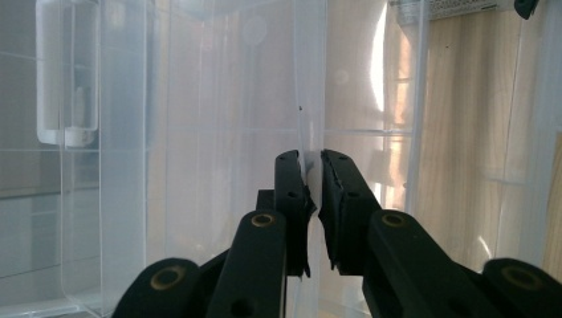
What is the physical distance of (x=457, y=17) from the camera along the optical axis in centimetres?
23.1

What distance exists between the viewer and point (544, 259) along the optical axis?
0.208 meters

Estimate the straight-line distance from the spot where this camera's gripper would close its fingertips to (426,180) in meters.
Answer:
0.178

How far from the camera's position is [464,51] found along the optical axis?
229mm

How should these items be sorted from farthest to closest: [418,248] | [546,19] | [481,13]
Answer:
[481,13], [546,19], [418,248]

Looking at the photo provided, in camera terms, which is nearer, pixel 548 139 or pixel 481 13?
pixel 548 139

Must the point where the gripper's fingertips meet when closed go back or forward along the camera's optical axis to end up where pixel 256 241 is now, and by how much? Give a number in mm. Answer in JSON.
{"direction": "back", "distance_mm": 48}

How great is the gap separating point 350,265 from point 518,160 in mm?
207

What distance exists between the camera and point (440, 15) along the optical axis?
23.3cm

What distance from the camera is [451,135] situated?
9.31 inches

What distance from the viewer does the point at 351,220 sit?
7.9 cm

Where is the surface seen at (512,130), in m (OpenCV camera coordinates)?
(0.173, -0.021, 0.214)

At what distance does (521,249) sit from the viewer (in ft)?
0.705

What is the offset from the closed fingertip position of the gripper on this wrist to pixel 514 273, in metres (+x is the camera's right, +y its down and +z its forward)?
(0.037, 0.016, -0.056)

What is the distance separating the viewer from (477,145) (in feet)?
0.744

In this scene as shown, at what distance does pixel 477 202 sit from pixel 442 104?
3.32 inches

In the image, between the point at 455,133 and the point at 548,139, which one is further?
the point at 455,133

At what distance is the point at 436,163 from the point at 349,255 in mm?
199

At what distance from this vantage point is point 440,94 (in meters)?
0.240

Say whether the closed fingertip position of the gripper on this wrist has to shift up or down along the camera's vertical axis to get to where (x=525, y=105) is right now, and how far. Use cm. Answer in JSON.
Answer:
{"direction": "up", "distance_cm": 4.7}

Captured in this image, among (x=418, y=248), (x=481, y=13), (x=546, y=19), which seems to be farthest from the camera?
(x=481, y=13)

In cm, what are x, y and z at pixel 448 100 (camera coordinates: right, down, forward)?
(13.8, -4.9, 23.6)

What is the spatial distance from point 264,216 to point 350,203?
24mm

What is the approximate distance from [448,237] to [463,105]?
0.362 ft

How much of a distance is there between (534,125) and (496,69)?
49mm

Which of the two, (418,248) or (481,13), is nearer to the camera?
(418,248)

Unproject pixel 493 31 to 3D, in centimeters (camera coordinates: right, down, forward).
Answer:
(16.2, -9.8, 21.8)
